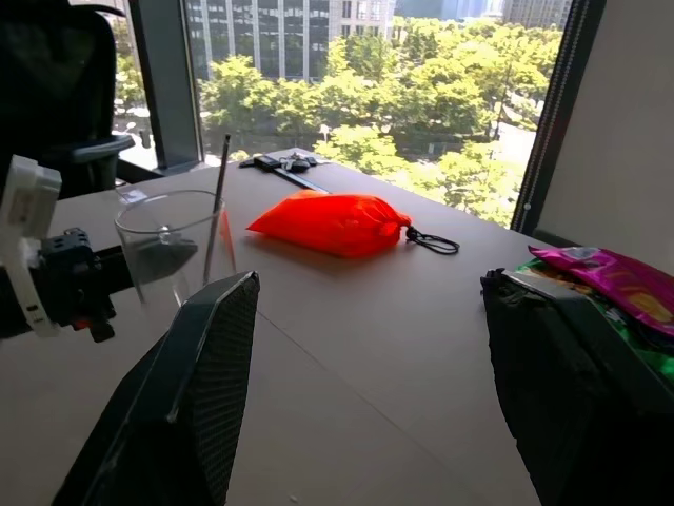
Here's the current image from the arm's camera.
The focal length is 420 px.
Which sits further from the lens, point (x=431, y=465) or point (x=534, y=274)?
Answer: Point (x=534, y=274)
Tell me how far it is between point (x=431, y=465) and point (x=353, y=250).
Answer: Approx. 276 millimetres
How far is point (x=363, y=278) to point (x=534, y=274)?
Answer: Approx. 191 millimetres
depth of point (x=290, y=224)
Answer: Approx. 529 millimetres
How much is the distance from point (x=290, y=224) to point (x=74, y=157)?
Answer: Approx. 636 millimetres
What depth does the camera see point (x=353, y=250) at?
Answer: Approx. 520 millimetres
